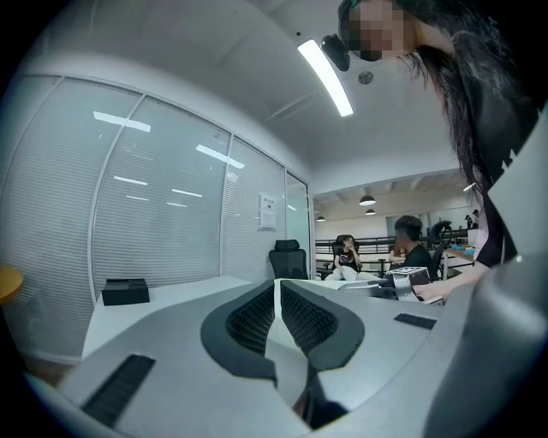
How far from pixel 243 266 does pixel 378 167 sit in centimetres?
275.6

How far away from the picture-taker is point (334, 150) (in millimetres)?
2489

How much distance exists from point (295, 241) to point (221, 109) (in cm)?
195.3

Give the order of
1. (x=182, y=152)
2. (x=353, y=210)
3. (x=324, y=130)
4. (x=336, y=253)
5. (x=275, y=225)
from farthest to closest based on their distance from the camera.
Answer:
(x=353, y=210), (x=324, y=130), (x=336, y=253), (x=275, y=225), (x=182, y=152)

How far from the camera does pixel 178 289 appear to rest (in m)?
0.673

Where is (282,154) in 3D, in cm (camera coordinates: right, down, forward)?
(13.7, -113.3, 209.9)

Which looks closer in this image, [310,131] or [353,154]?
[353,154]

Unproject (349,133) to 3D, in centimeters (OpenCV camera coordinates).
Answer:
(160.0, -186.4, 224.7)

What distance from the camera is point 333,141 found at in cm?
249.3

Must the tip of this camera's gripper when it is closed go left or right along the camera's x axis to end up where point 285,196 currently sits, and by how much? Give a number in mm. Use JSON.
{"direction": "right", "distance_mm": 160}

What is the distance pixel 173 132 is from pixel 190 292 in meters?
1.311

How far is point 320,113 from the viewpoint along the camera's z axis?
202.2cm

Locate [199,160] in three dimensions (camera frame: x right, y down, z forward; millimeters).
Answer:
(-707, -553, 1044)

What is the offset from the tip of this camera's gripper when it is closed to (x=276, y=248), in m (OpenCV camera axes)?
(0.006, 0.325, 1.555)

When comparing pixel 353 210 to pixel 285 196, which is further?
pixel 353 210

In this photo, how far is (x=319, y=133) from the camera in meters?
2.582

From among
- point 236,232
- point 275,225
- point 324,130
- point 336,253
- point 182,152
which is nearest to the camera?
point 182,152

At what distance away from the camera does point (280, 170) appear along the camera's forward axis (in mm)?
2026

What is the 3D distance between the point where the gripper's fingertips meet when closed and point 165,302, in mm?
774

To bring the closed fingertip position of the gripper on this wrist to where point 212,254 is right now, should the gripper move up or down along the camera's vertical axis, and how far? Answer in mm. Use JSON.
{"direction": "down", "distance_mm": 260}

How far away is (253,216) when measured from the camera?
1.495 metres

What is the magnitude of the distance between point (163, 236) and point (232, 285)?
636mm

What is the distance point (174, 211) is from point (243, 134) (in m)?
1.260

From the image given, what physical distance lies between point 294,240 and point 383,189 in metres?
4.661

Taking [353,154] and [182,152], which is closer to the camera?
[182,152]

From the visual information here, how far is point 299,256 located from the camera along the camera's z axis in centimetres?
165.3

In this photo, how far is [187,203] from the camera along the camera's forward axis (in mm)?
950
